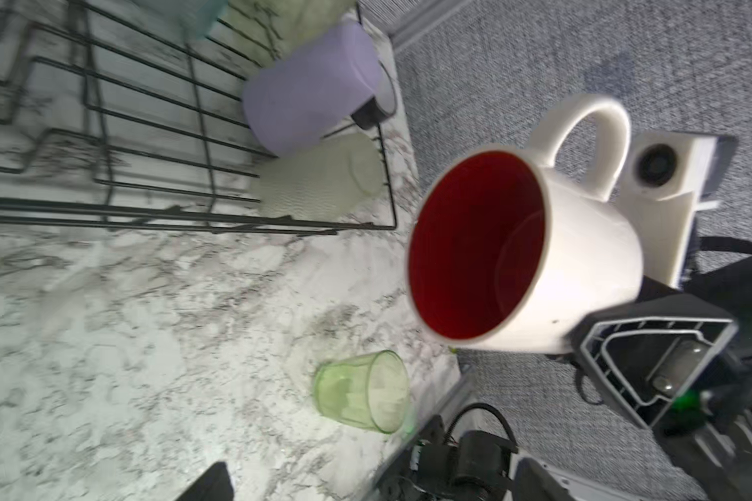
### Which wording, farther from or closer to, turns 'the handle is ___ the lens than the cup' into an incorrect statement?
Farther from

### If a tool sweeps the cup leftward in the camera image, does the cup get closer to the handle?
No

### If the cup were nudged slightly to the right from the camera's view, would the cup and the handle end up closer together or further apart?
Closer together

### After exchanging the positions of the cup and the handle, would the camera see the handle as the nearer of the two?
No

